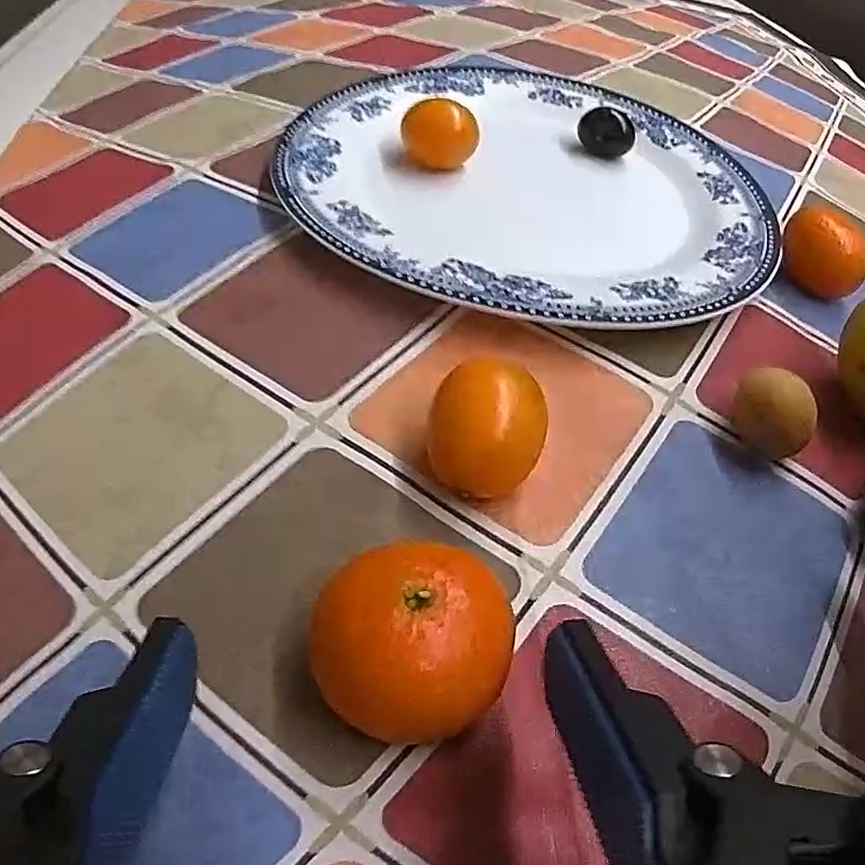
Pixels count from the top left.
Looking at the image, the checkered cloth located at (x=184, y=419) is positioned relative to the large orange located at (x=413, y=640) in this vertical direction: up.
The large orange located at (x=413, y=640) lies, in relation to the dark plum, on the left side of it in the image.
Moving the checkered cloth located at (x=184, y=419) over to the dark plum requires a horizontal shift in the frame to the right.
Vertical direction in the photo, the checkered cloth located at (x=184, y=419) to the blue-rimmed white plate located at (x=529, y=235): up.
